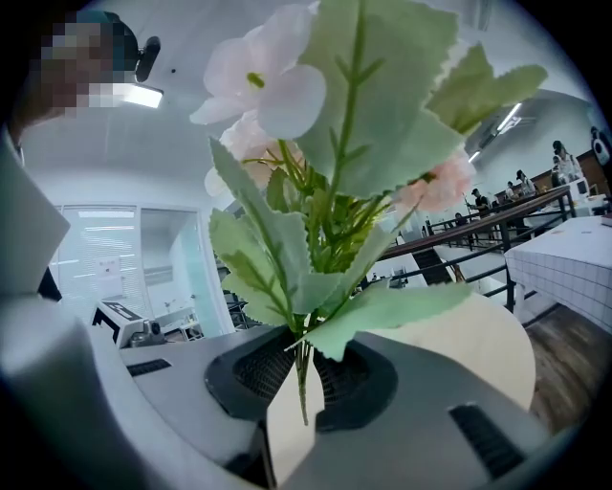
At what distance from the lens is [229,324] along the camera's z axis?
198.5 centimetres

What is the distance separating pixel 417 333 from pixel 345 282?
1.687 ft

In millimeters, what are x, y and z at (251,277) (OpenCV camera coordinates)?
(-33, 18, 84)

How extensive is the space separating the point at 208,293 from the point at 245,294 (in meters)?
2.503

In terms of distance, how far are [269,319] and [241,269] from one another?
40 millimetres

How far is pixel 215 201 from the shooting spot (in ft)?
6.831

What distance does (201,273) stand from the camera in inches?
80.13

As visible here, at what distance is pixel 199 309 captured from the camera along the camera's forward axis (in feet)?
7.436

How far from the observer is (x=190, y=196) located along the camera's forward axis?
1919mm

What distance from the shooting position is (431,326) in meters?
0.356

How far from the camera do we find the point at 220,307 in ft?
6.374

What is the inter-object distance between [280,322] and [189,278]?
3232mm

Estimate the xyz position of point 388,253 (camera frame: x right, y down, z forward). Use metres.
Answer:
(0.643, 0.048, 1.038)

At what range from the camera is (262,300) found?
8.8 cm

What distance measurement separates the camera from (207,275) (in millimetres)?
1933

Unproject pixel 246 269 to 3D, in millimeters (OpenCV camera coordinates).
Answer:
(-36, 14, 83)
